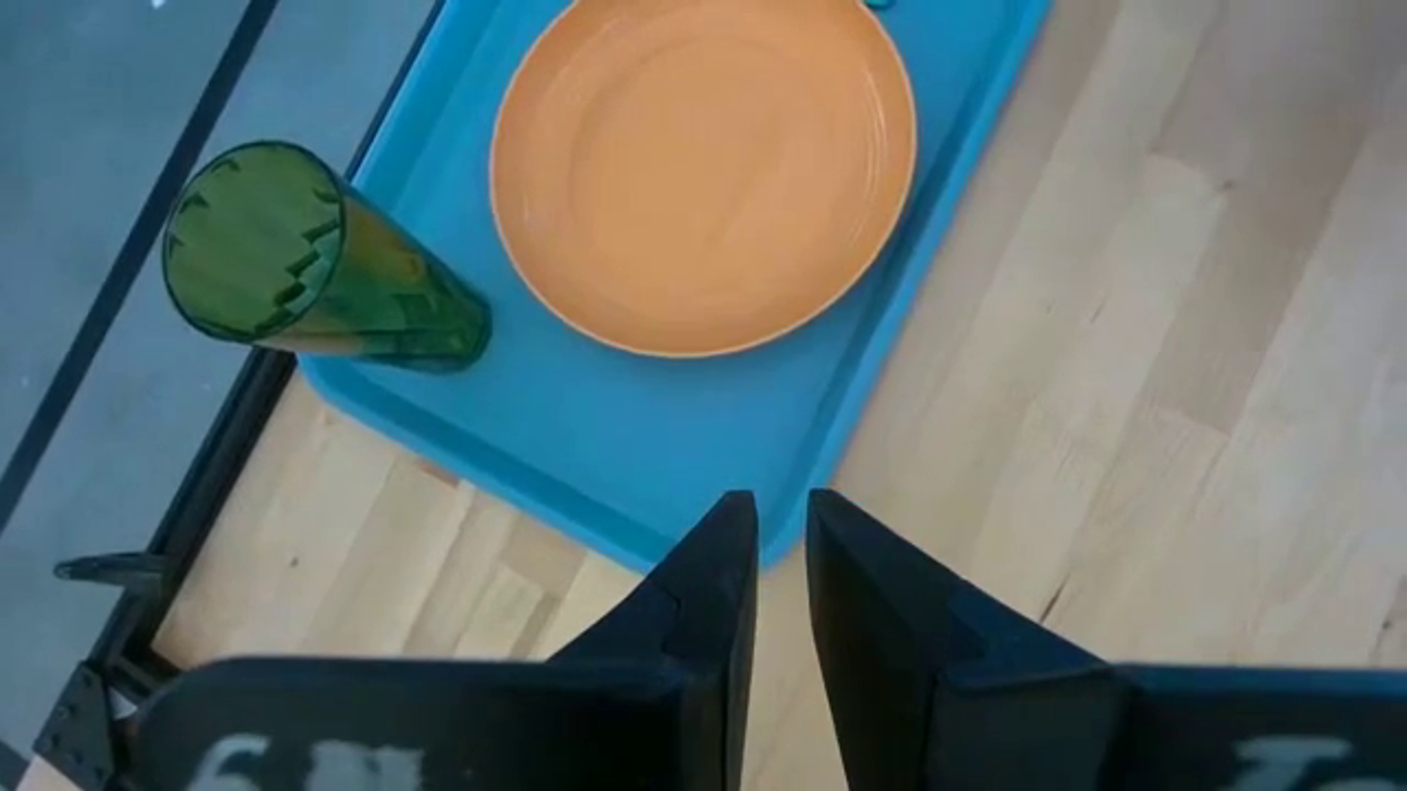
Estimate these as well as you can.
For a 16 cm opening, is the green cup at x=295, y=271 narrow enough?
yes

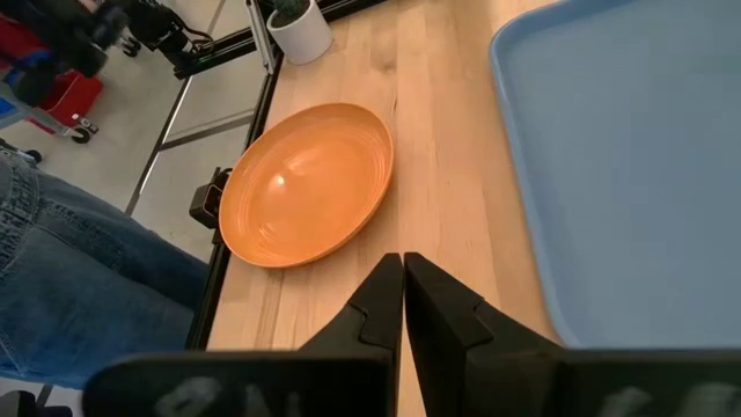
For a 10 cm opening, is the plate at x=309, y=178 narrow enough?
no

